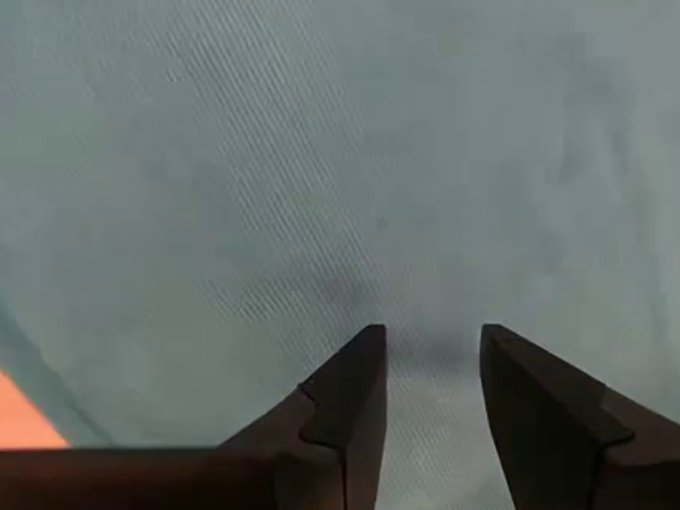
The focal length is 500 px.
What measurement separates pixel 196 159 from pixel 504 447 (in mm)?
84

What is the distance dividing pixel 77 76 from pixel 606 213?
0.396 feet

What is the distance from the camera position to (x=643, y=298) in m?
0.12

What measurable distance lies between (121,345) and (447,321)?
7.5cm

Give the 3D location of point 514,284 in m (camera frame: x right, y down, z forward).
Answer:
(0.043, 0.007, 0.119)

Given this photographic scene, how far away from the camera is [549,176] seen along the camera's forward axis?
0.377ft

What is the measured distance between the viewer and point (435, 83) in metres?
0.11

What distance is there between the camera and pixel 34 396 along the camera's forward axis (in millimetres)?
116

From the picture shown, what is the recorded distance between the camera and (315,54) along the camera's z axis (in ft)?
0.35

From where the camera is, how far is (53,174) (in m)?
0.11

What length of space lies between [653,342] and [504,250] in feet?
0.17

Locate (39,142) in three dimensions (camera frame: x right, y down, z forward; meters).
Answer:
(-0.059, -0.022, 0.105)

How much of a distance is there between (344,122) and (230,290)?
0.147 ft

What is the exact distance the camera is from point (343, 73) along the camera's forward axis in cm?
10.7

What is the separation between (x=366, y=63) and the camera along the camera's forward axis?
10.7 cm

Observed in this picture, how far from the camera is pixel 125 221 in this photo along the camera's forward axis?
0.11 metres

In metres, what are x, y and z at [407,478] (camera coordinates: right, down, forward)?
(0.017, 0.057, 0.125)

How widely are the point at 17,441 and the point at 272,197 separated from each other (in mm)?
79
